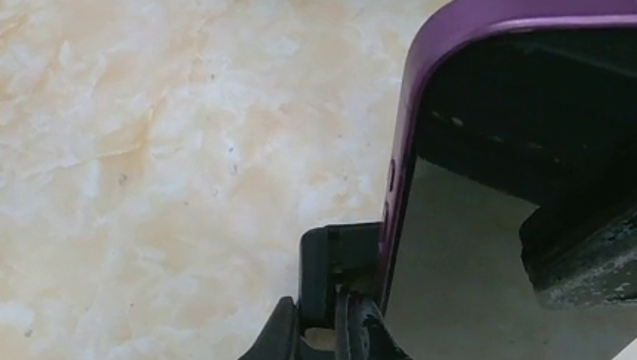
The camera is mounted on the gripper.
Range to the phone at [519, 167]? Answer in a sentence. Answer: The phone at [519, 167] sits 0.100 meters from the camera.
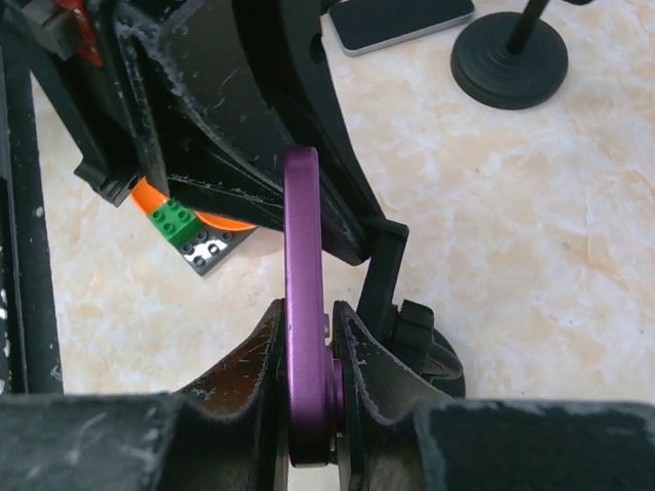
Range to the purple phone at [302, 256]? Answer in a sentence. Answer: The purple phone at [302, 256] sits 0.092 meters from the camera.
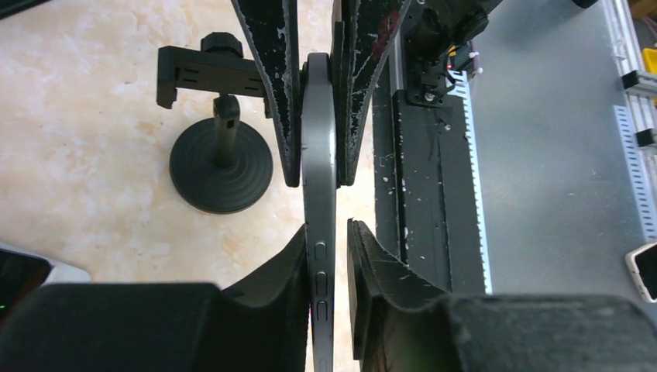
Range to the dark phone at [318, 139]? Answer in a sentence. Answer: The dark phone at [318, 139] sits 0.078 meters from the camera.
